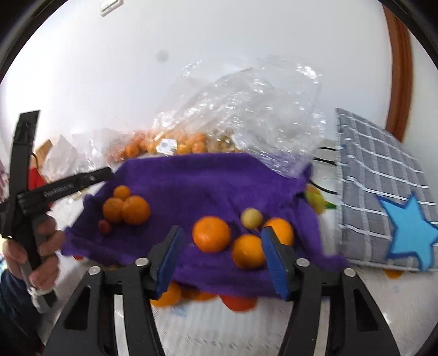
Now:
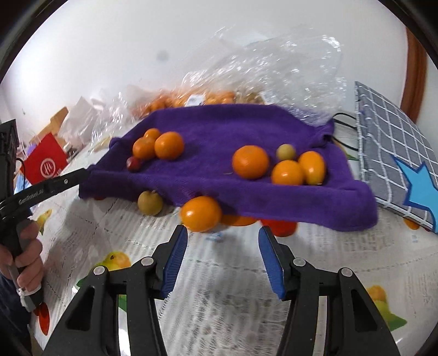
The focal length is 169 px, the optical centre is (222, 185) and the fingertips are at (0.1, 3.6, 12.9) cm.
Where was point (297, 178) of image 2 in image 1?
[258, 257]
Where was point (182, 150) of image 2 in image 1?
[148, 216]
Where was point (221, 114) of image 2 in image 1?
[190, 166]
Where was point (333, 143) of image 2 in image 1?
[305, 200]
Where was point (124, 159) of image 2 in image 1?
[96, 221]
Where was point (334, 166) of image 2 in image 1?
[304, 231]
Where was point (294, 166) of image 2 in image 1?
[256, 243]
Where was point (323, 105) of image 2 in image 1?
[299, 148]
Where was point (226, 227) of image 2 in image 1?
[188, 302]
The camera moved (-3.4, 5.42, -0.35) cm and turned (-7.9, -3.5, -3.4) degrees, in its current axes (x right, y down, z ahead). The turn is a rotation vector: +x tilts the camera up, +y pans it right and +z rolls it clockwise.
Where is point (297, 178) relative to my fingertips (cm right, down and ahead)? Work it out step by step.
Same point in image 1: (258, 257)
Lens distortion: too large to triangulate
Depth by eye ≈ 15.2 cm
Right of the camera ≈ 7.3 cm
Down from the camera ≈ -0.7 cm
From the fingertips = (right, down, depth) - fingertips = (7.3, -0.7, 15.2) - (0.1, 3.6, 12.9) = (7.2, -4.3, 2.3) cm
Is that point where the fingertips would close? no
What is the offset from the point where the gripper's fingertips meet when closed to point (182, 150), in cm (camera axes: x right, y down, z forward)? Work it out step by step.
Same point in image 1: (148, 216)
Lens distortion: too large to triangulate
Depth by eye ≈ 22.9 cm
Right of the camera ≈ -5.5 cm
Down from the camera ≈ -4.9 cm
From the fingertips = (right, down, depth) - fingertips = (-5.5, -4.9, 22.9) - (0.1, 3.6, 12.9) = (-5.6, -8.5, 10.0) cm
Is that point where the fingertips would close? no
